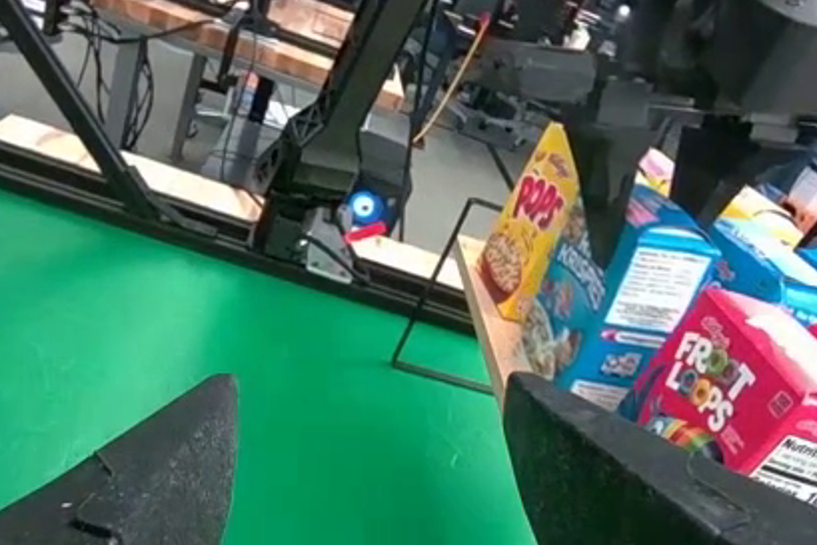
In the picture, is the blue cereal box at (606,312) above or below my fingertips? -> above
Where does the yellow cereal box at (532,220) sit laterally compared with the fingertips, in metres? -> 0.130 metres right
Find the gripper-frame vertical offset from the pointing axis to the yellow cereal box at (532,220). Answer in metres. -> 0.050 metres down
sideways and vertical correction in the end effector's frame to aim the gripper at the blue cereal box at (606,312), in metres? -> 0.127 metres right, then 0.063 metres down
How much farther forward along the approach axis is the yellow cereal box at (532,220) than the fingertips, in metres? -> about 0.336 metres
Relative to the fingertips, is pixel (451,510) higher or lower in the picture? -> lower
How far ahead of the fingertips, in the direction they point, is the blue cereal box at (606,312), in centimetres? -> about 19.9 centimetres
